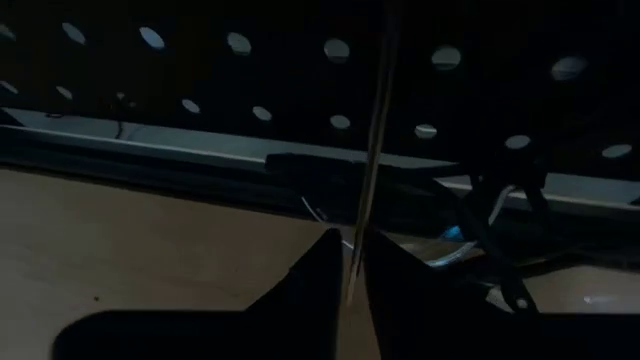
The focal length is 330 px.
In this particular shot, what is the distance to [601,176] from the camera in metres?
0.119

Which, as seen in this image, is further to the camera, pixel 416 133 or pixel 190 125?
pixel 190 125

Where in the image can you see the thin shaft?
[359, 240]

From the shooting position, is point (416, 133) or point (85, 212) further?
point (85, 212)

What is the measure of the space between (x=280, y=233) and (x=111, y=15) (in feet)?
0.374

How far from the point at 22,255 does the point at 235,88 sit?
0.166 metres

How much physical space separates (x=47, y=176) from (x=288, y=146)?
169mm

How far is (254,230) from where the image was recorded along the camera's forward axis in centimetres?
17.2

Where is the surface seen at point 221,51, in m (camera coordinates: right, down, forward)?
(-0.033, -0.043, 0.106)

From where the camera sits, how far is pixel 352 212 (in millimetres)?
144

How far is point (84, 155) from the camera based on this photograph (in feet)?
0.623

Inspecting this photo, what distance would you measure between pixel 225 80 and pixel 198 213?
9.0 centimetres

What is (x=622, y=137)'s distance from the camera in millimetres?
102

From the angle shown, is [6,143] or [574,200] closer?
[574,200]

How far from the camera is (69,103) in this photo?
154 millimetres

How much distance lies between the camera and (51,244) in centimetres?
18.1

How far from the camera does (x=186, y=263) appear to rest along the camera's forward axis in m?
0.167

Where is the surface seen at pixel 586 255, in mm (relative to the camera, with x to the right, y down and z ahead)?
(112, 31, 137)
